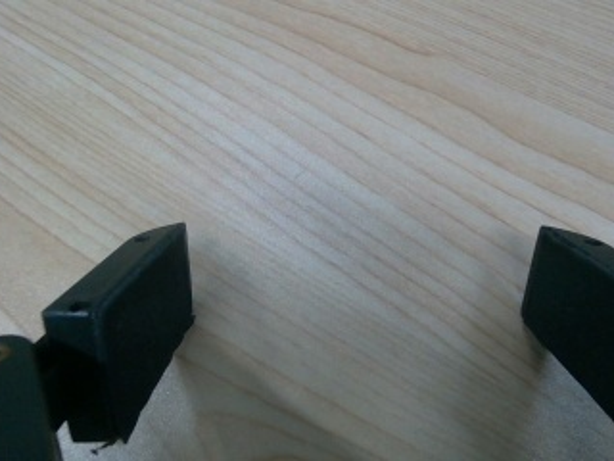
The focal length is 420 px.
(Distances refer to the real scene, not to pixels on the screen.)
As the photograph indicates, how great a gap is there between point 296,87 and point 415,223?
0.064 m

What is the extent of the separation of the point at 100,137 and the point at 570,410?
15.3cm

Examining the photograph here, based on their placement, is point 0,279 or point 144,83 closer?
point 0,279

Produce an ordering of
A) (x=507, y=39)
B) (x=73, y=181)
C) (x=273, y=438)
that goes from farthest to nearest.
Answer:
(x=507, y=39) → (x=73, y=181) → (x=273, y=438)

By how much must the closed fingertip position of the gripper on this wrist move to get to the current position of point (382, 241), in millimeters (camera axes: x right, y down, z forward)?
(10, -3, 6)

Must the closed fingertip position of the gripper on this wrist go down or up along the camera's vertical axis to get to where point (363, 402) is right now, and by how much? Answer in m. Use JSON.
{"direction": "down", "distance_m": 0.034}

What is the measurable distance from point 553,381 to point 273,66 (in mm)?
130

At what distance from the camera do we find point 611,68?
0.486 feet

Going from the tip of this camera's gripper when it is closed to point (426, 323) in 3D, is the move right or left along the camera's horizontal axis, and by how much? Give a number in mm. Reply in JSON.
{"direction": "right", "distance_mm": 20}

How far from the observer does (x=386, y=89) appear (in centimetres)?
14.4

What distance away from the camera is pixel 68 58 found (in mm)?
153

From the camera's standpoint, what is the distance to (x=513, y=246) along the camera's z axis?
0.116 m

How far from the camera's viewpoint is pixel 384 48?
0.504 feet

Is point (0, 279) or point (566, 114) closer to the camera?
point (0, 279)

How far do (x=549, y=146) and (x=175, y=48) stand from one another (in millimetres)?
135

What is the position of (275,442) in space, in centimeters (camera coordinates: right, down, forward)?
(-0.7, 4.8, 9.4)

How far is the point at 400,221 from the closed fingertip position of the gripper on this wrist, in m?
0.020

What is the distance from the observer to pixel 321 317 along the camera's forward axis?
4.24 inches

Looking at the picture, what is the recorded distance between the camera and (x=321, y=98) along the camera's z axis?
0.468 feet

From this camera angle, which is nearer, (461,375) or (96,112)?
(461,375)

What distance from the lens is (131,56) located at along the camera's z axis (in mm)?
153

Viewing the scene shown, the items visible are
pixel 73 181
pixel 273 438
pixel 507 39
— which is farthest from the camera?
pixel 507 39

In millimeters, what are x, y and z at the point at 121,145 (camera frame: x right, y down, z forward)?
(-59, -27, 135)

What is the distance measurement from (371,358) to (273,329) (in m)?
0.026

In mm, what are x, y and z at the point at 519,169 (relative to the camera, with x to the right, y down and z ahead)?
(66, -19, 128)

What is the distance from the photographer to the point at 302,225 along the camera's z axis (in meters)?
0.120
